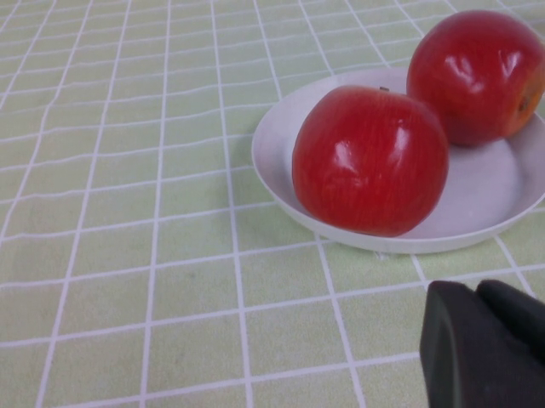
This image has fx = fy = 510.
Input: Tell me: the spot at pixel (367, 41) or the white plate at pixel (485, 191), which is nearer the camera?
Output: the white plate at pixel (485, 191)
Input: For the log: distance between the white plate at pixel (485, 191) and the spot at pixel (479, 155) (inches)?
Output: ~1.4in
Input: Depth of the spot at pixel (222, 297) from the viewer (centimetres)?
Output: ~27.1cm
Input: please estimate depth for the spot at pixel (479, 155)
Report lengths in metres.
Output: ~0.333m
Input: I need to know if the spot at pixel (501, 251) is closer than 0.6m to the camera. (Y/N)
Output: Y
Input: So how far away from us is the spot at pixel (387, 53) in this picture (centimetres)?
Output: ~45.6cm
